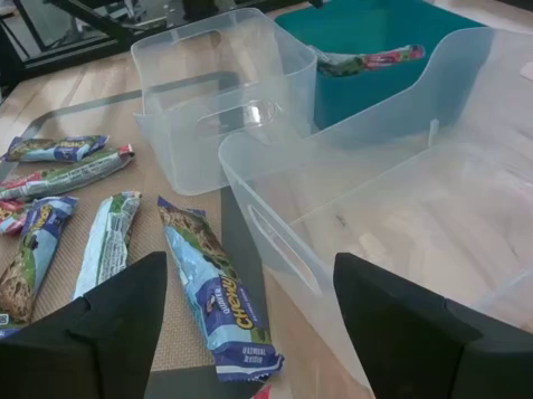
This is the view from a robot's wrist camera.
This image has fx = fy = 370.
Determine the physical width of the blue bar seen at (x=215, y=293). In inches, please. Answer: approximately 1.2 inches
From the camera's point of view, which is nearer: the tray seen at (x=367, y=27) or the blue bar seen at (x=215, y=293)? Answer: the blue bar
